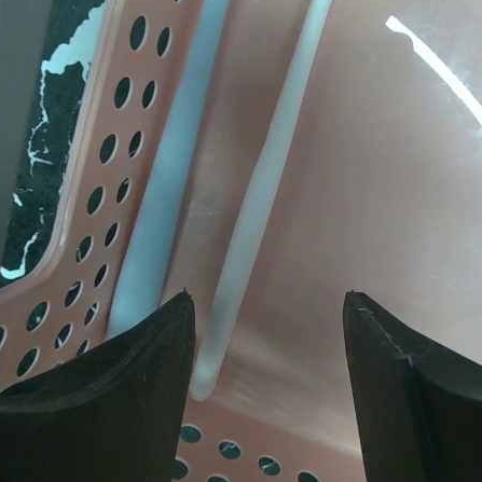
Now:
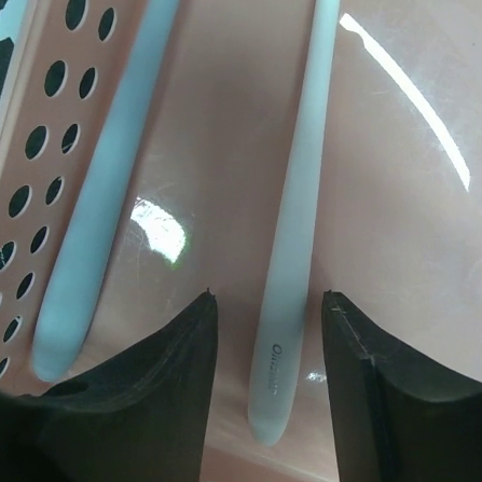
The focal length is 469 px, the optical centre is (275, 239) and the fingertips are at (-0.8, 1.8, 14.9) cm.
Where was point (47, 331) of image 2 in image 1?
[119, 317]
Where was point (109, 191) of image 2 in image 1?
[169, 190]
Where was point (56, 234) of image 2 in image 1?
[125, 230]
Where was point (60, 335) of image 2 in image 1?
[129, 321]
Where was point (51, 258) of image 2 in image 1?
[121, 251]
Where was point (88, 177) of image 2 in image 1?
[151, 178]
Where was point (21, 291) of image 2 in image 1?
[97, 280]
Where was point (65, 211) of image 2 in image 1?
[132, 210]
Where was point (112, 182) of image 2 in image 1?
[171, 182]
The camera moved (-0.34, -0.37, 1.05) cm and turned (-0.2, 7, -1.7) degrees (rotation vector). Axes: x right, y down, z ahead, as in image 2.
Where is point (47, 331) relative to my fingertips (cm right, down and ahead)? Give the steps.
Same point in image 1: (119, 317)
Lens distortion: small, but the shift is too small to rely on once the turn is undone
Depth ≈ 14.6 cm
Right of the camera = (x − centre x) × depth ÷ focal length = (47 − 275) × 14.6 ÷ 469 = -7.1 cm
Down from the camera = (y − centre y) × depth ÷ focal length = (331 − 239) × 14.6 ÷ 469 = 2.9 cm
Offset = (right, down, depth) − fingertips = (-7.1, 2.9, 14.6) − (-0.8, 1.8, 14.9) = (-6.3, 1.1, -0.3) cm
Would the fingertips close on that exact spot? no
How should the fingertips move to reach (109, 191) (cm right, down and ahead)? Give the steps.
Same point in image 1: (169, 190)
Lens distortion: small
Corrected for the turn = (169, 190) rotated by (0.2, -7, 1.7) degrees = (108, 182)
Parallax in y = 182 − 191 = -9 px, too small to triangulate
Depth ≈ 13.4 cm
Right of the camera = (x − centre x) × depth ÷ focal length = (109 − 275) × 13.4 ÷ 469 = -4.7 cm
Down from the camera = (y − centre y) × depth ÷ focal length = (191 − 239) × 13.4 ÷ 469 = -1.4 cm
Offset = (right, down, depth) − fingertips = (-4.7, -1.4, 13.4) − (-0.8, 1.8, 14.9) = (-3.9, -3.2, -1.5) cm
Would the fingertips close on that exact spot? no
